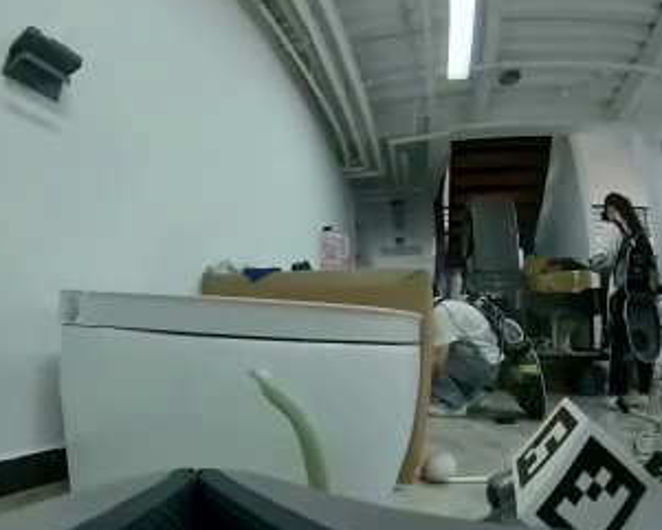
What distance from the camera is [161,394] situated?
0.410 metres

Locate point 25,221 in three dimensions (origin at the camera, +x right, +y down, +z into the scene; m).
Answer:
(-0.653, -0.127, 0.528)

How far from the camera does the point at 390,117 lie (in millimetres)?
3935

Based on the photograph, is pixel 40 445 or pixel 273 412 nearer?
pixel 273 412

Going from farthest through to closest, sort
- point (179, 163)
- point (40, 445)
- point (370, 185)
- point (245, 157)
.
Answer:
point (370, 185), point (245, 157), point (179, 163), point (40, 445)

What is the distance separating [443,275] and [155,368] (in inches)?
192.27

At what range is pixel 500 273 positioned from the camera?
12.130ft

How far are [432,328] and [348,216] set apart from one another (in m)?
3.662

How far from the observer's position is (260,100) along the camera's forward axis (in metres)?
1.945

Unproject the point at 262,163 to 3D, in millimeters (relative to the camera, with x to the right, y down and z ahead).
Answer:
(-364, -590, 1892)

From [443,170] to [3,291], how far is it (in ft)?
16.226

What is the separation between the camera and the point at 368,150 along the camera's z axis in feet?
13.384

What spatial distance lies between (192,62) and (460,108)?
3305mm

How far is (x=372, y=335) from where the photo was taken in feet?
1.376

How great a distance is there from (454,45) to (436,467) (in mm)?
2708

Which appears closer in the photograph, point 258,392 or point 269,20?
point 258,392

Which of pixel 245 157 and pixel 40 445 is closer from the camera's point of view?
pixel 40 445

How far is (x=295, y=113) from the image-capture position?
8.624ft

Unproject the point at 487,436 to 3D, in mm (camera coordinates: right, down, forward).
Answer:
(782, 759, 1503)

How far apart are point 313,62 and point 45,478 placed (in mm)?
3110

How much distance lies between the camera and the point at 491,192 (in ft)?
14.341

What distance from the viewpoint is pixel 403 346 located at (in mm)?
449

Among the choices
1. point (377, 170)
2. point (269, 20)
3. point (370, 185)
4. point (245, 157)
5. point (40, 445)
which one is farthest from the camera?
point (370, 185)
